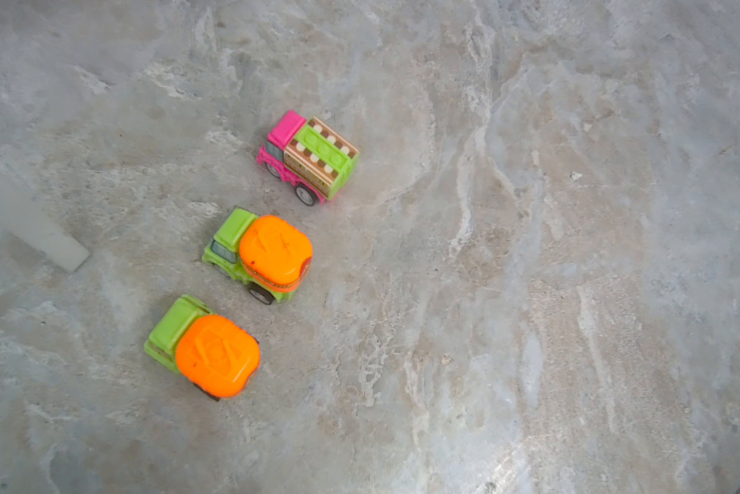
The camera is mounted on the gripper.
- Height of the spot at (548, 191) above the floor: 0.0 cm.
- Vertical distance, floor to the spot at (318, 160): 3.2 cm.
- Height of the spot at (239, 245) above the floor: 3.1 cm.
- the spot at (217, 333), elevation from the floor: 3.7 cm.
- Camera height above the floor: 19.6 cm.
